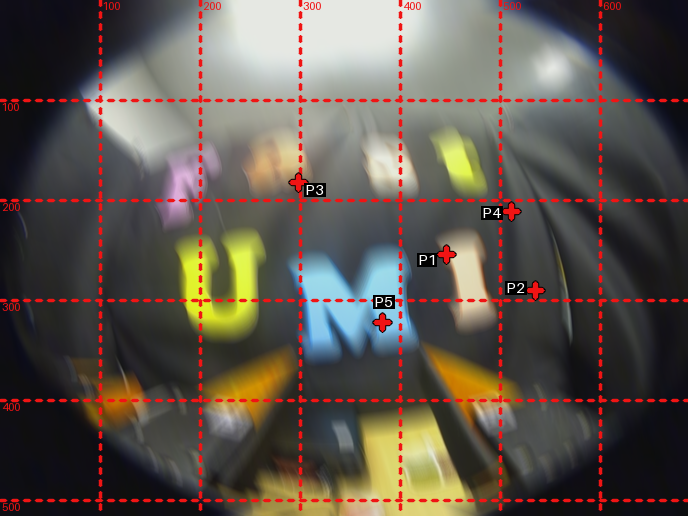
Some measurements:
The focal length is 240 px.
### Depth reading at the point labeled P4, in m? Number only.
0.696

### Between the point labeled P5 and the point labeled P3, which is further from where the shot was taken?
point labeled P3

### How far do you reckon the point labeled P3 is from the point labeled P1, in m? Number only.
0.551

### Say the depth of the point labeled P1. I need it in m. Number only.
0.674

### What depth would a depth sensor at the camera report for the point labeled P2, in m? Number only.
0.605

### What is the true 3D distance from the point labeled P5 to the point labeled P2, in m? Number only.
0.583

